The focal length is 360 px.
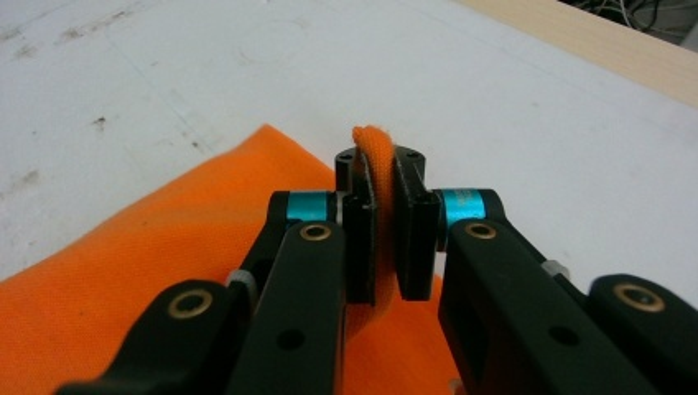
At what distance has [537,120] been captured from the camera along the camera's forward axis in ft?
0.65

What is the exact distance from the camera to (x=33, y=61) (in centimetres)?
27.6

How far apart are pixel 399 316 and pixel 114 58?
0.920 feet

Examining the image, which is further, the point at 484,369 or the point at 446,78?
the point at 446,78

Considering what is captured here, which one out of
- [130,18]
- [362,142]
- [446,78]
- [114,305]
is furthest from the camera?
[130,18]

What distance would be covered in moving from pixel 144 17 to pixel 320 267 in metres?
0.33

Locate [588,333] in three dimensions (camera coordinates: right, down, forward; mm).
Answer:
(35, 20, 51)

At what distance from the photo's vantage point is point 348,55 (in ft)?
0.80

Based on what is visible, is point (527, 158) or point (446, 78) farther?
point (446, 78)

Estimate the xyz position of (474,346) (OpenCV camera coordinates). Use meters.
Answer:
(0.025, 0.030, 0.071)

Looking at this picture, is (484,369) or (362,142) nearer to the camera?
(484,369)

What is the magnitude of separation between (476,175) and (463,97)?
5.6 cm

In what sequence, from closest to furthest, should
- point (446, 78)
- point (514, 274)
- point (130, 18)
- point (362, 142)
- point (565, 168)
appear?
point (514, 274), point (362, 142), point (565, 168), point (446, 78), point (130, 18)

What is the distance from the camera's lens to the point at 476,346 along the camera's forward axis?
0.234 ft

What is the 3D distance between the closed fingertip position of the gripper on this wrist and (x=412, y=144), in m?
0.10

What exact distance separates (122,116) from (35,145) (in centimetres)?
5.6

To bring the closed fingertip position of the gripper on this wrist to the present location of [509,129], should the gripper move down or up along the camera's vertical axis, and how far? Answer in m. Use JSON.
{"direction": "up", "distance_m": 0.044}

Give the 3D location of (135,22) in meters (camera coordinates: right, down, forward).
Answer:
(-0.175, -0.144, 0.292)

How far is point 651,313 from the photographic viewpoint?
0.06 meters

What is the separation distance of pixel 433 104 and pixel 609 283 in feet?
0.55

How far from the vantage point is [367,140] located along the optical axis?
10.9 centimetres

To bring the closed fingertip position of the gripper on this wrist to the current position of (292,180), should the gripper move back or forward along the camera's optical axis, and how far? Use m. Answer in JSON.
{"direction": "forward", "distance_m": 0.076}

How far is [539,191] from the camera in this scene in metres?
0.18

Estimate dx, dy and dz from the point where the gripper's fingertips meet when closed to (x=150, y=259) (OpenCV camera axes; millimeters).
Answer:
(-96, 21, 45)

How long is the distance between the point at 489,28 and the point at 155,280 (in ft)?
0.83

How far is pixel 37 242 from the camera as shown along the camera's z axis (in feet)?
0.62

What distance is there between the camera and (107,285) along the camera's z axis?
0.15 m
